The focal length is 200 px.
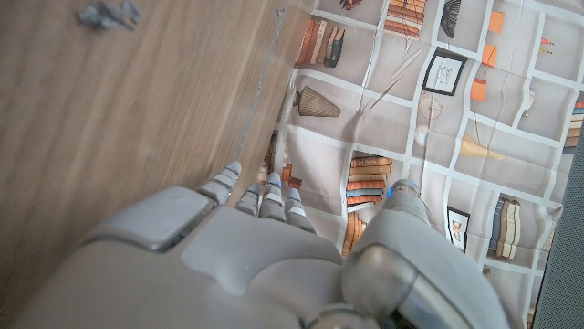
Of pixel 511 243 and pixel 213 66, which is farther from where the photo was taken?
pixel 511 243

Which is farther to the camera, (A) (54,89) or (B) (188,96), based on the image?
(B) (188,96)

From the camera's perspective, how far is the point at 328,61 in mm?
553

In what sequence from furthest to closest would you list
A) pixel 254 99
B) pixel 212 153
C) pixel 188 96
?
pixel 254 99
pixel 212 153
pixel 188 96

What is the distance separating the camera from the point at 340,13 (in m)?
0.567

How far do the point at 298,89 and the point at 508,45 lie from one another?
61.3 cm

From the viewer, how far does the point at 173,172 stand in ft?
0.458

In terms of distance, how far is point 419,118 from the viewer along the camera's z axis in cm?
56.0

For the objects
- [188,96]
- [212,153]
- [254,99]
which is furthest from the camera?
[254,99]

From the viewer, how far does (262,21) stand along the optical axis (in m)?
0.216

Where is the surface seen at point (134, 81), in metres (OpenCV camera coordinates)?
(-0.070, -0.036, 0.088)

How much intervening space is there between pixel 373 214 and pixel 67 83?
0.593 metres

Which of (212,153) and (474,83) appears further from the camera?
(474,83)

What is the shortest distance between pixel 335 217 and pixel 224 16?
47.8 cm

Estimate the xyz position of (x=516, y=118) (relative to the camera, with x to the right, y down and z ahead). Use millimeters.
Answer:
(628, -139, 578)

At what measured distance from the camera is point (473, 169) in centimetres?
57.2

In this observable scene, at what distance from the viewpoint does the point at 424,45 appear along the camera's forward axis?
1.853 ft

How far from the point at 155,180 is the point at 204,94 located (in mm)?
65

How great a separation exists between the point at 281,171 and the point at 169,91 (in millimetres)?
434

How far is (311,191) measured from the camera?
54.5cm

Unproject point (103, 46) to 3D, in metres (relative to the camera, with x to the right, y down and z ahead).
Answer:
(-0.068, -0.041, 0.072)

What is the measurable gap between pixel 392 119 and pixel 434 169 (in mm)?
168

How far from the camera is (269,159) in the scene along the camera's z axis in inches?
21.35
